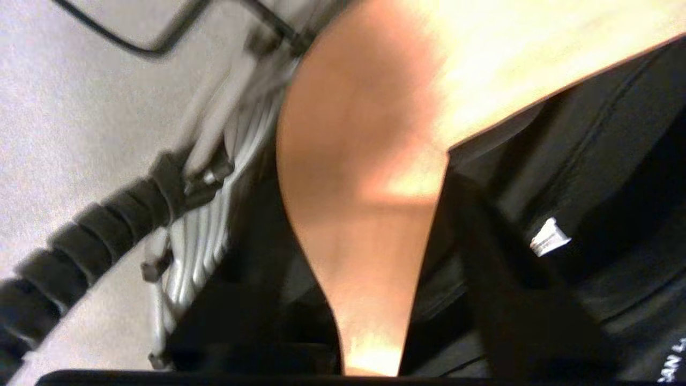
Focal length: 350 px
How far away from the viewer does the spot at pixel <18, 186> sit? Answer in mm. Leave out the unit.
387
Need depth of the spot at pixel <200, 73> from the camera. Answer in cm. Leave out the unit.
37.2
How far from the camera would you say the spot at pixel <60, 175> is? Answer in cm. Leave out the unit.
39.1
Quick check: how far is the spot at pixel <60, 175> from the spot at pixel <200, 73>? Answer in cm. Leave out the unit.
20.3
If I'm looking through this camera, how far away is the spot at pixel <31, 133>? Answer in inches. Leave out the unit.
14.6
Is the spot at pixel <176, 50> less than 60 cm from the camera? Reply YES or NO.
YES.
